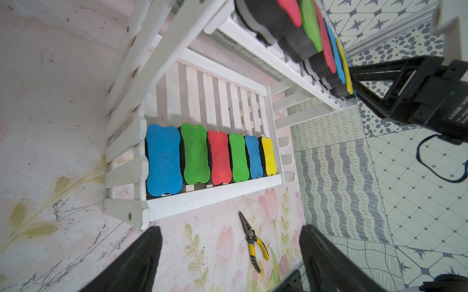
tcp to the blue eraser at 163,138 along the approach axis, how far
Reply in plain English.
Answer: 10.0 cm from the fingertips.
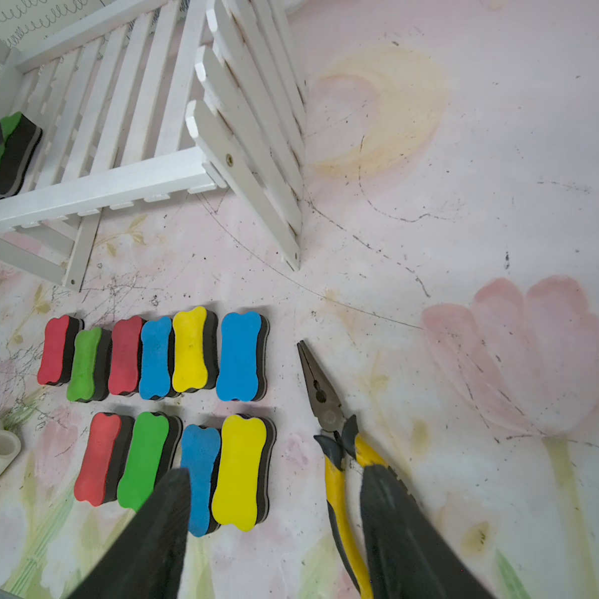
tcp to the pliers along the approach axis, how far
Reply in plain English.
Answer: 10.4 cm from the fingertips.
